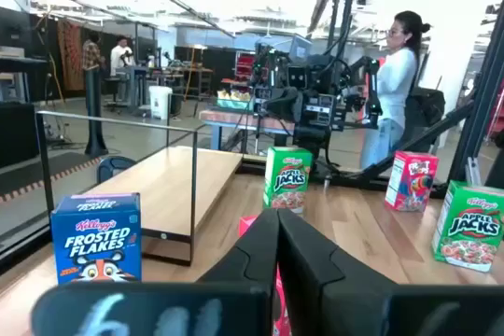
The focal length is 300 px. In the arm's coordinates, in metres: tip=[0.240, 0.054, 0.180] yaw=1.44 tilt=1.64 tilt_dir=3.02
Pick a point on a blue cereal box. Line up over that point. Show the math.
Blue cereal box: at (95, 219)
Where the gripper would land: below the picture
Error right in the picture: about -0.144 m
Error up in the picture: about 0.143 m
Picture right, in the arm's axes = (cos(yaw), sin(yaw)) = (cos(1.44), sin(1.44)) = (0.130, 0.991)
Picture up, in the arm's axes = (-sin(yaw), cos(yaw)) = (-0.991, 0.130)
Move = error right * picture right + error up * picture up = -0.144 * (0.130, 0.991) + 0.143 * (-0.991, 0.130) = (-0.160, -0.124) m
Target = tip + move = (0.240, 0.054) + (-0.160, -0.124) = (0.080, -0.070) m
Length of the move = sqrt((-0.160)^2 + (-0.124)^2) = 0.202 m
Lined up before moving (within 0.02 m)? 0.202 >= 0.02, so no
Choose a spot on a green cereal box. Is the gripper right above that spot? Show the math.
Green cereal box: at (477, 209)
Where the gripper would land: below the picture
Error right in the picture: about 0.318 m
Error up in the picture: about 0.297 m
Picture right, in the arm's axes = (cos(yaw), sin(yaw)) = (cos(1.44), sin(1.44)) = (0.130, 0.991)
Picture up, in the arm's axes = (-sin(yaw), cos(yaw)) = (-0.991, 0.130)
Move = error right * picture right + error up * picture up = 0.318 * (0.130, 0.991) + 0.297 * (-0.991, 0.130) = (-0.253, 0.354) m
Target = tip + move = (0.240, 0.054) + (-0.253, 0.354) = (-0.013, 0.408) m
Length of the move = sqrt((-0.253)^2 + 0.354^2) = 0.435 m
Lined up (within 0.02 m)? 0.435 >= 0.02, so no
